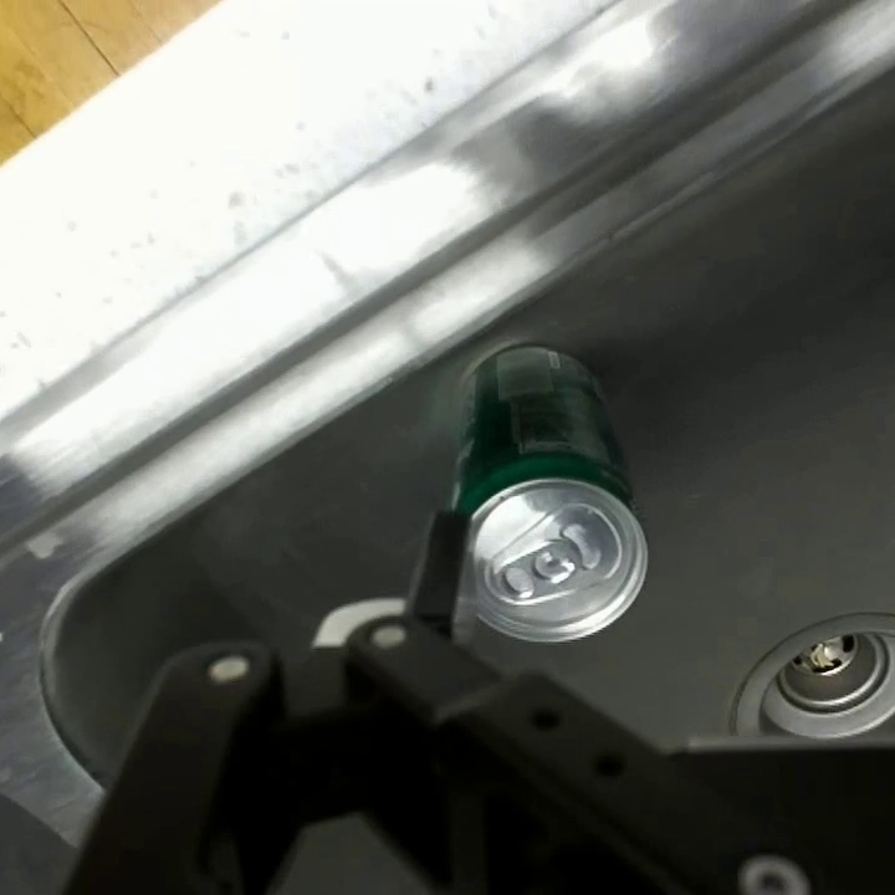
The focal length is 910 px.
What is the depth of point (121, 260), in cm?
19.3
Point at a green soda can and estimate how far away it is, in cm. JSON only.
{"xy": [557, 548], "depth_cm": 25.4}
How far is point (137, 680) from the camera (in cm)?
26.9
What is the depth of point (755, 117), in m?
0.19
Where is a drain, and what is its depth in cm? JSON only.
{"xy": [867, 673], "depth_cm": 42.1}
